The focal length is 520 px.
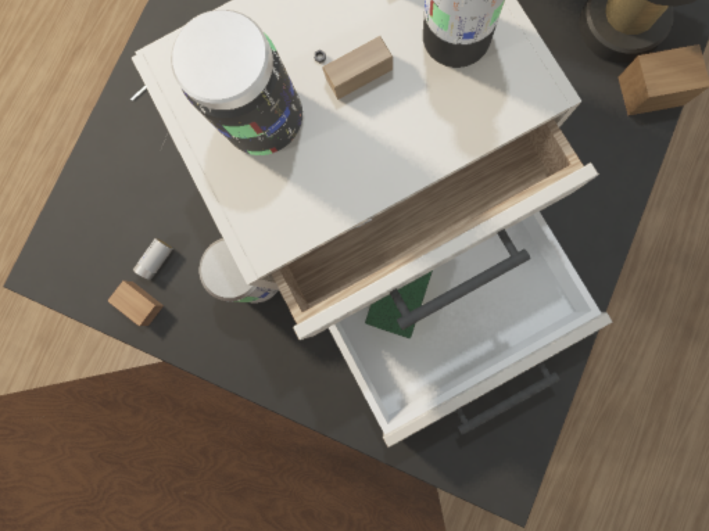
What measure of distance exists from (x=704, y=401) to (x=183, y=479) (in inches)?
58.05

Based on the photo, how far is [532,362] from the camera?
0.58 m

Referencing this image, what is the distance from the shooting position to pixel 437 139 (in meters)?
0.43

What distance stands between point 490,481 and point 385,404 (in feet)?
0.53

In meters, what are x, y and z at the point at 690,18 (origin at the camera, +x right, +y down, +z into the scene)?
(0.462, -0.339, 0.682)

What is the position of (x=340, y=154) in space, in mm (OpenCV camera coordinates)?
(-11, -95, 441)

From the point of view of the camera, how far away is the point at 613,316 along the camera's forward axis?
5.131ft

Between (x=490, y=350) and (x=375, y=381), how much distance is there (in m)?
0.15

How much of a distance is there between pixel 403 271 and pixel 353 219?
61 millimetres

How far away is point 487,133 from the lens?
0.43m

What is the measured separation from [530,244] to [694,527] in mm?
1368

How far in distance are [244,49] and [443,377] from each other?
466 mm

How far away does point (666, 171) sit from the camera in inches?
62.45

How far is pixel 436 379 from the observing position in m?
0.66

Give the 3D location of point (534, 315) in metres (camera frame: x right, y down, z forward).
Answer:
(0.230, 0.063, 0.655)

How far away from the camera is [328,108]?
44.6 centimetres

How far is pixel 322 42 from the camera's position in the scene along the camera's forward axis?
452mm

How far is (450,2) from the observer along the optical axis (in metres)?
0.35
